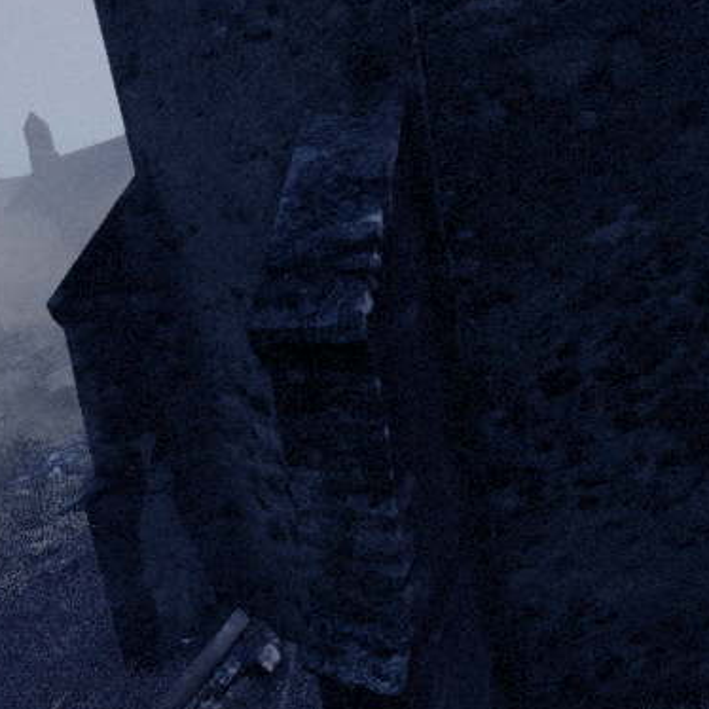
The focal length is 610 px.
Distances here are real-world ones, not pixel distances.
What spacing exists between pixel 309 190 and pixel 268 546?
12.8 ft

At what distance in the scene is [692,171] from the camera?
12.4 ft

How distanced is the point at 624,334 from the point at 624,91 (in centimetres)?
158

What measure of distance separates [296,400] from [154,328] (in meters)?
2.90

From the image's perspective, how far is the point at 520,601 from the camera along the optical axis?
15.1 ft

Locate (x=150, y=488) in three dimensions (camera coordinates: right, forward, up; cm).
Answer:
(-194, 609, -122)

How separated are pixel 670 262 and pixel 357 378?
7.77ft

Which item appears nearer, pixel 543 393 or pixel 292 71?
pixel 292 71

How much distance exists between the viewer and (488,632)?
4.62m

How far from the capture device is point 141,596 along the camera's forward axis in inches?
249

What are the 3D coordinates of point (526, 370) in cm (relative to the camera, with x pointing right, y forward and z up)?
(114, 407, -8)

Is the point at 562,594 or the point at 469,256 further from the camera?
the point at 562,594

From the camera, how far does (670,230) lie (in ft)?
12.7

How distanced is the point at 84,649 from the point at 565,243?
6293 mm

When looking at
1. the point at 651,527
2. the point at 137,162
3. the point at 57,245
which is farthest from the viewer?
the point at 57,245

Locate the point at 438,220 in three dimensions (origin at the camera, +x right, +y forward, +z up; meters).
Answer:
(0.53, 3.71, 0.85)

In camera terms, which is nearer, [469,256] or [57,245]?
[469,256]

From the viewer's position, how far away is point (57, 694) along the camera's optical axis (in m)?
6.42

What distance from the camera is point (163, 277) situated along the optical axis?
5.62 meters

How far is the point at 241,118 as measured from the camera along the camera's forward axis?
4235 mm

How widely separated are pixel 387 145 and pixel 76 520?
27.5ft

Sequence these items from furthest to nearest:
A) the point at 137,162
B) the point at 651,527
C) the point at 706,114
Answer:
1. the point at 137,162
2. the point at 651,527
3. the point at 706,114

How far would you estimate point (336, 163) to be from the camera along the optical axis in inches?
134
